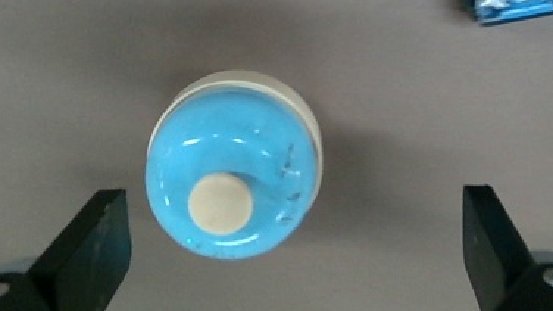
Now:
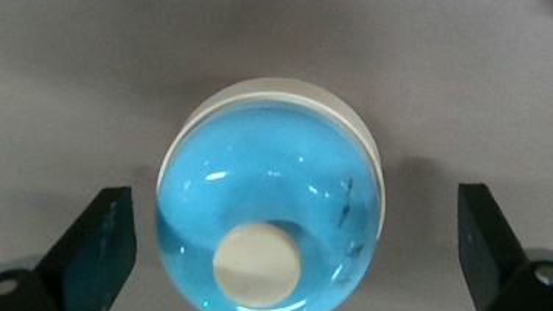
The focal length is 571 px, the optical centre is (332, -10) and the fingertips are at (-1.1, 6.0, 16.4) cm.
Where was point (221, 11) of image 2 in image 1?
[198, 18]
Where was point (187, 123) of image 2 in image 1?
[171, 103]
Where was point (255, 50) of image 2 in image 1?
[224, 49]
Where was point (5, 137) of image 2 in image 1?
[27, 116]
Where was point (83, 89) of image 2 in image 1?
[90, 77]
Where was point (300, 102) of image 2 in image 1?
[257, 88]
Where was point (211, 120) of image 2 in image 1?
[189, 101]
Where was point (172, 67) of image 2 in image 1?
[160, 61]
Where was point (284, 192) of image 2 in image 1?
[242, 153]
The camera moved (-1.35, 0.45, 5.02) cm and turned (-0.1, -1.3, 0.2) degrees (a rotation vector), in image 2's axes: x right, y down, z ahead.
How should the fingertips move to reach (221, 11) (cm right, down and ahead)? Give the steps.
Same point in image 1: (198, 18)
Lens distortion: small
With the camera's turn undone = (198, 18) rotated by (0.1, 1.3, -0.2) degrees = (212, 17)
Disparity in x = 212 − 221 = -9 px, too small to triangulate
Depth by eye ≈ 16.4 cm
Right of the camera = (x − centre x) × depth ÷ focal length = (221 − 332) × 16.4 ÷ 571 = -3.2 cm
Down from the camera = (y − centre y) × depth ÷ focal length = (11 − (-10)) × 16.4 ÷ 571 = 0.6 cm
From the fingertips = (right, down, depth) − fingertips = (-3.2, 0.6, 16.4) − (-1.1, 6.0, 16.4) = (-2.1, -5.4, 0.0) cm
Between the fingers? no
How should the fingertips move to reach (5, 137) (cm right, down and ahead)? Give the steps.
Same point in image 1: (27, 116)
Lens distortion: small
With the camera's turn undone = (27, 116) rotated by (0.1, 1.3, -0.2) degrees = (44, 115)
Disparity in x = 44 − 5 = 39 px
Pixels from centre = 44 − 332 = -288 px
Depth = (focal length × move right − pixels from centre × move ahead) ÷ disparity = (571 × (-1.35) − (-288) × 5.02) ÷ 39 = (-770.85 − (-1445.76)) ÷ 39 = 674.91 ÷ 39 = 17.3 cm
Right of the camera = (x − centre x) × depth ÷ focal length = (5 − 332) × 17.3 ÷ 571 = -9.9 cm
Down from the camera = (y − centre y) × depth ÷ focal length = (137 − (-10)) × 17.3 ÷ 571 = 4.5 cm
From the fingertips = (right, down, depth) − fingertips = (-9.9, 4.5, 17.3) − (-1.1, 6.0, 16.4) = (-8.8, -1.5, 0.9) cm
Between the fingers? no
